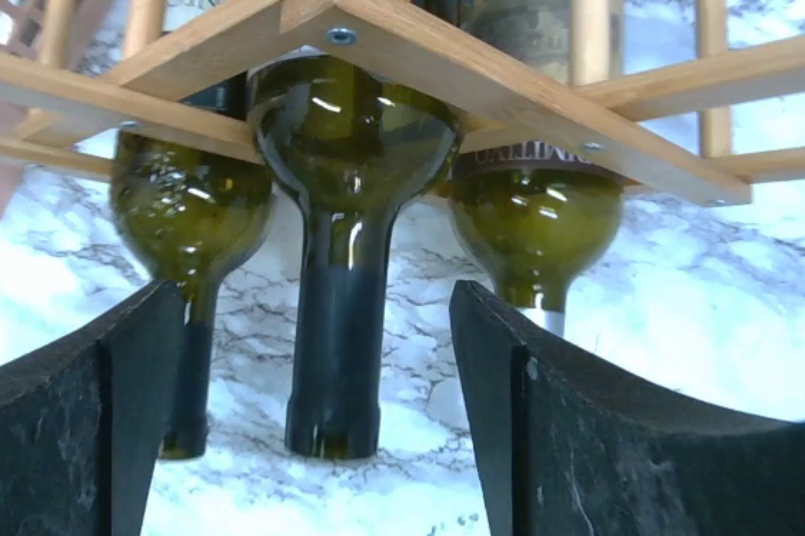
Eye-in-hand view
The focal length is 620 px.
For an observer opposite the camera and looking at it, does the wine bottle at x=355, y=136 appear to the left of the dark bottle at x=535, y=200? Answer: No.
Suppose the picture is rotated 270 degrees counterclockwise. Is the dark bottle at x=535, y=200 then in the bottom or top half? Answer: Bottom.
